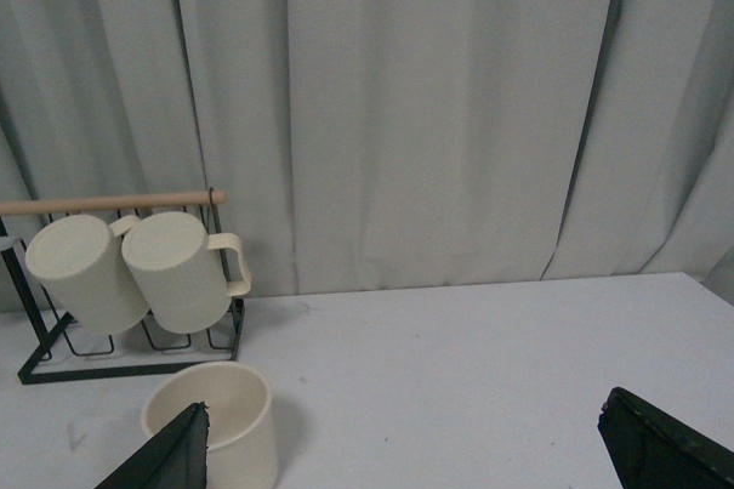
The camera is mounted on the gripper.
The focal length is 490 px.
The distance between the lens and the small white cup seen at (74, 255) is 43 centimetres.
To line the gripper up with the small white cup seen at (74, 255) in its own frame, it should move 25 centimetres to the left and 11 centimetres down.
